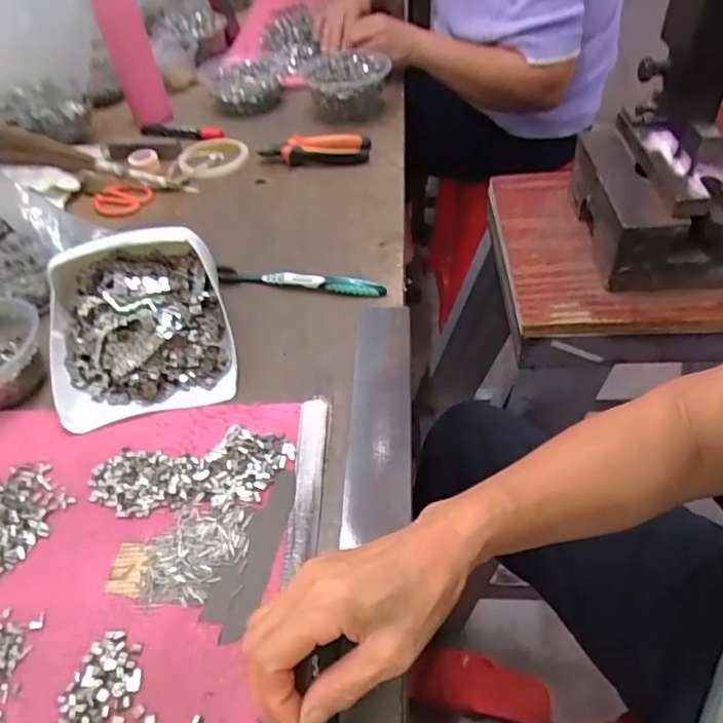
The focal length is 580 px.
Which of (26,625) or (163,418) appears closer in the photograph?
(26,625)

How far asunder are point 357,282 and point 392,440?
0.189 meters

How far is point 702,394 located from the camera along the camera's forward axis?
0.375 m

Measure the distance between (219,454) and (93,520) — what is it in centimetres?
9.9

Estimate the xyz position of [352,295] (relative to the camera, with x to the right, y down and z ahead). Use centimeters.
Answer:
(-0.9, -6.7, 58.4)

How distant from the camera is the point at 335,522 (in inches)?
16.37

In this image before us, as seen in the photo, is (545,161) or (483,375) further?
(545,161)

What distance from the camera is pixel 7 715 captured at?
13.15 inches

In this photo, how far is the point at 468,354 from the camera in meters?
1.013

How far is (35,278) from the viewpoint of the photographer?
590mm

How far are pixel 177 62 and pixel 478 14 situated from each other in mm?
519

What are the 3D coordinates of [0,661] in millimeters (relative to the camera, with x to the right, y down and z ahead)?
(-219, 183, 352)

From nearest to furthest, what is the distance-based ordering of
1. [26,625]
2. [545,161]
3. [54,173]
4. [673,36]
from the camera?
[26,625]
[673,36]
[54,173]
[545,161]

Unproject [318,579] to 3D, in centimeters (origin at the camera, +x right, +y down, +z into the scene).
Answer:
(-2.1, 11.0, 29.1)

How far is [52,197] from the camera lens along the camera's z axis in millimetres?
775

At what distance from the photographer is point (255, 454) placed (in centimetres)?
44.0

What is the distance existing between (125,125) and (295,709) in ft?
3.001

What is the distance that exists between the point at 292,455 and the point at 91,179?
0.559 m

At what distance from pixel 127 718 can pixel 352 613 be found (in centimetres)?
15.7

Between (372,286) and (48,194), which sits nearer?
(372,286)

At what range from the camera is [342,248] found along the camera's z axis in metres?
0.640

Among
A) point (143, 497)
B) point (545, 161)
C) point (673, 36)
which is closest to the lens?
point (143, 497)

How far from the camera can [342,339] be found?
543 millimetres
